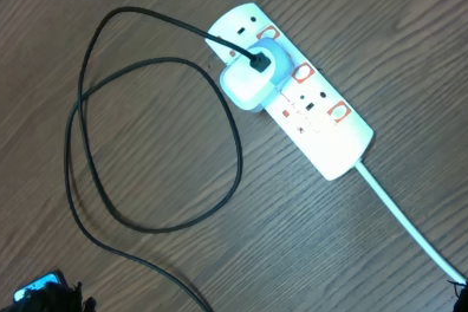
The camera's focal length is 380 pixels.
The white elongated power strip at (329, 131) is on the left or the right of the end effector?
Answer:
The white elongated power strip at (329, 131)? right.
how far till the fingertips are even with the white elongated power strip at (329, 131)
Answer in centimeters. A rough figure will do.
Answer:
That'd be 28 cm.
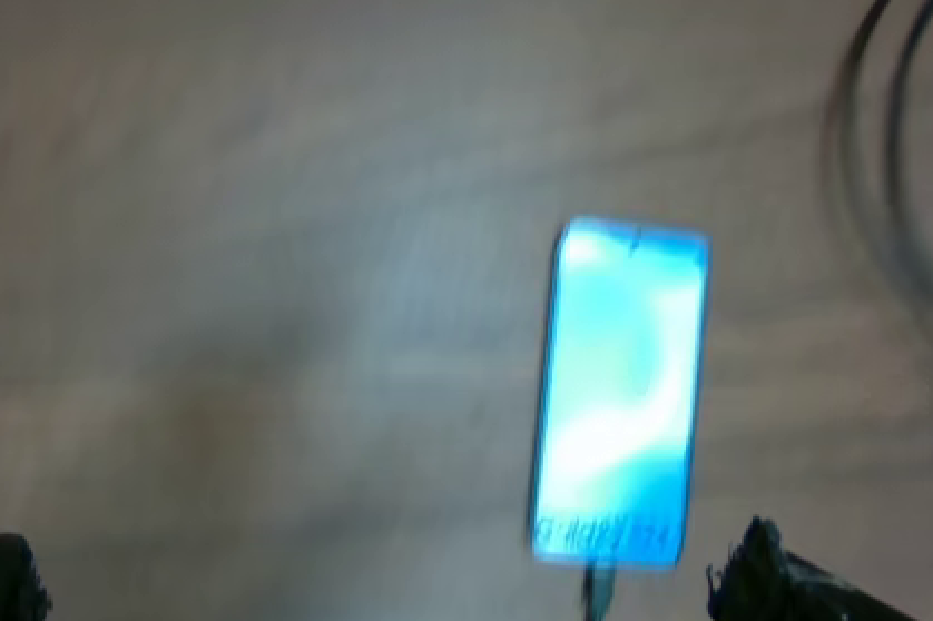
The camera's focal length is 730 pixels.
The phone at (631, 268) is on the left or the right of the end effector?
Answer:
The phone? right.
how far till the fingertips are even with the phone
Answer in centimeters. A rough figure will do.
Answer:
That'd be 26 cm.
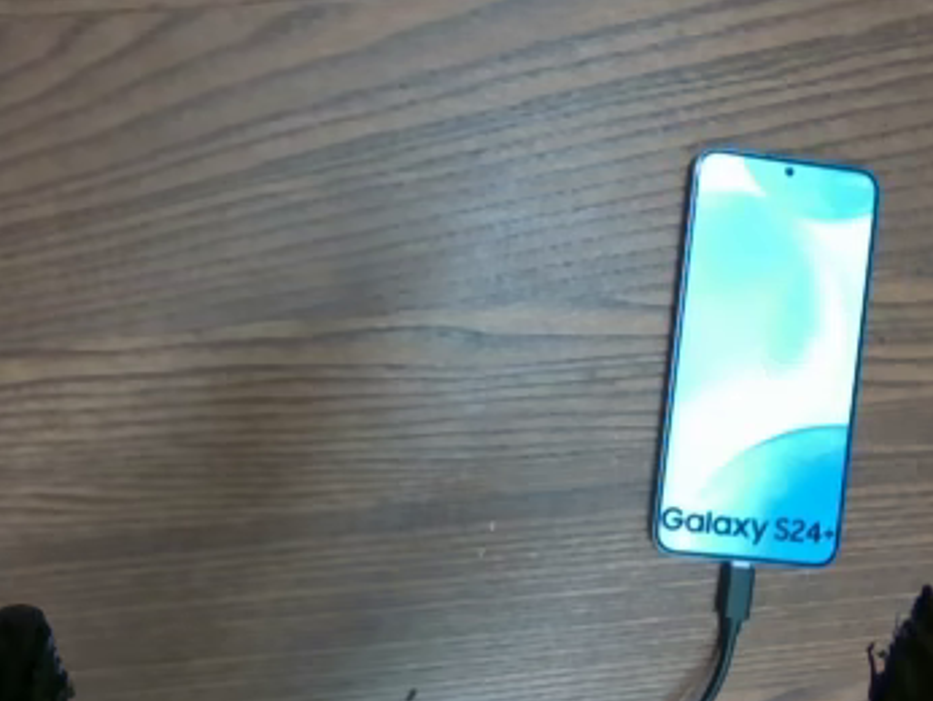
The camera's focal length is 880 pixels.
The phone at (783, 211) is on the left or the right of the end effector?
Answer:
The phone? right.
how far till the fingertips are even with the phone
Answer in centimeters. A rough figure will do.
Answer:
That'd be 26 cm.
